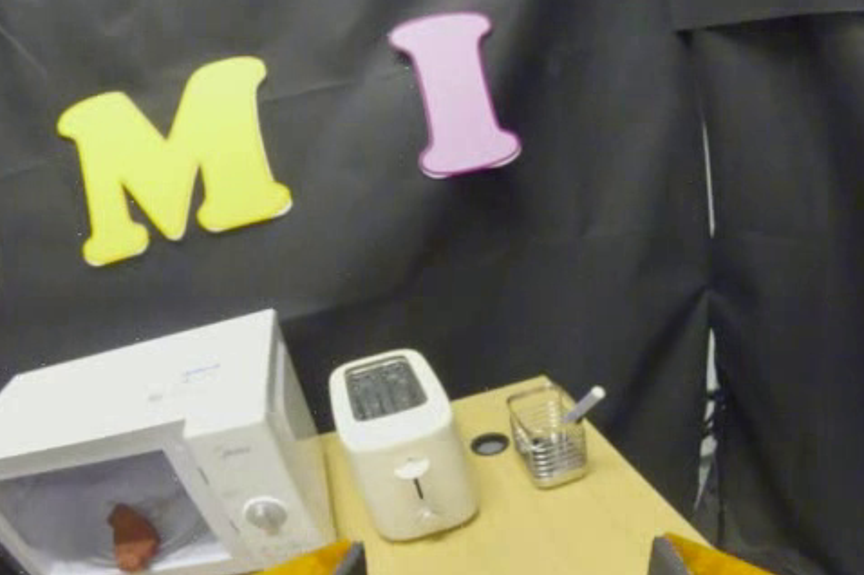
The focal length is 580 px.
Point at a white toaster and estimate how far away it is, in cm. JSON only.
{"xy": [405, 440], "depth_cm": 58.0}
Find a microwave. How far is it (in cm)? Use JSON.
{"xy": [176, 420], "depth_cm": 46.6}
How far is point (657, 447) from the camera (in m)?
1.25
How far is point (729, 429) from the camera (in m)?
1.24
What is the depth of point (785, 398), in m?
0.99
